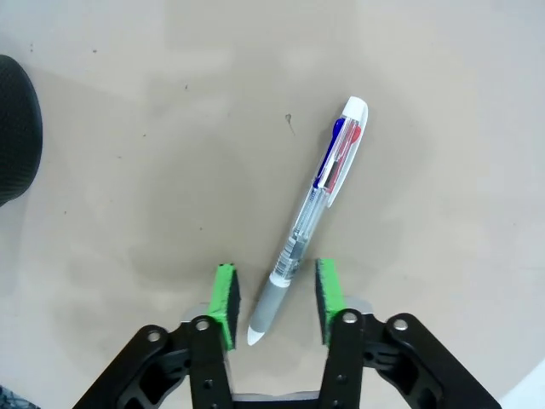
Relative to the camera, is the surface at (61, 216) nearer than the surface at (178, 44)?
No.
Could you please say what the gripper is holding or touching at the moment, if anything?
Nothing, it appears to be empty.
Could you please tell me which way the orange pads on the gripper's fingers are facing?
The pads on the gripper's fingers are actually green and black rather than orange, and they face each other.
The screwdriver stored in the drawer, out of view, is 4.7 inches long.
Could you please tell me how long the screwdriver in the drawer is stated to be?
The screwdriver in the drawer is stated to be 4.7 inches long.
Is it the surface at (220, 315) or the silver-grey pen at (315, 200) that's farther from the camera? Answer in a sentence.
The farther one is the silver-grey pen at (315, 200).
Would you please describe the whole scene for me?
A clear and white pen with a grey grip and coloured parts inside lies diagonally on a pale, slightly marked surface. Two black gripper fingers with green-edged pads reach in from the bottom, and a dark rounded object is partly visible at the left edge.
